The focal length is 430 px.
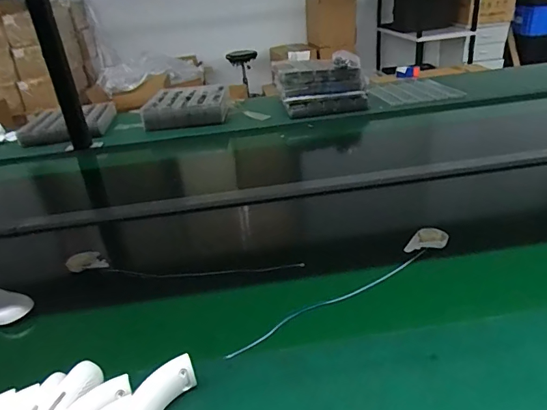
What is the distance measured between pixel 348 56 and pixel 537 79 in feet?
4.459

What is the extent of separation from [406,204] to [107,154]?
1.783 metres

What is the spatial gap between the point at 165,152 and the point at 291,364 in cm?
103.1

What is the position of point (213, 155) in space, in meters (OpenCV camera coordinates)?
(-0.203, -0.168, 1.445)

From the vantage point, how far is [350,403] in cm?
42.0

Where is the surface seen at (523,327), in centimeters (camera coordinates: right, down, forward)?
(28.0, 13.7, 48.0)

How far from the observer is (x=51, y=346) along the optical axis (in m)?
0.614

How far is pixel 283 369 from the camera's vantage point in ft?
1.523

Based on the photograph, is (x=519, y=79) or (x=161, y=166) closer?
(x=161, y=166)

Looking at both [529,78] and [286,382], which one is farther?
[529,78]

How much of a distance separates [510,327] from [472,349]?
6.1 cm

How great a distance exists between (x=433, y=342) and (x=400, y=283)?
0.382ft

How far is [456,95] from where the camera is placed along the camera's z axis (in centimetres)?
133.8

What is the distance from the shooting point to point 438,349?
46.1 centimetres

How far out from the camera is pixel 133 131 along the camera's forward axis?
53.01 inches

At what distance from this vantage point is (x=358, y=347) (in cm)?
47.8

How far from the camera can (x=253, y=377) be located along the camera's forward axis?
0.456m

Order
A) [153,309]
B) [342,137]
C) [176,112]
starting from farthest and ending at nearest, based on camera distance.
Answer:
1. [342,137]
2. [176,112]
3. [153,309]

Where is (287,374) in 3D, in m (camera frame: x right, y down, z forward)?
(0.015, 0.181, 0.457)

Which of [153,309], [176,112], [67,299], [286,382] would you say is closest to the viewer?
[286,382]

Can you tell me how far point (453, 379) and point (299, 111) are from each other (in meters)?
1.033

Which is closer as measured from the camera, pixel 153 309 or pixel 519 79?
pixel 153 309

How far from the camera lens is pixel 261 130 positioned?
4.614ft
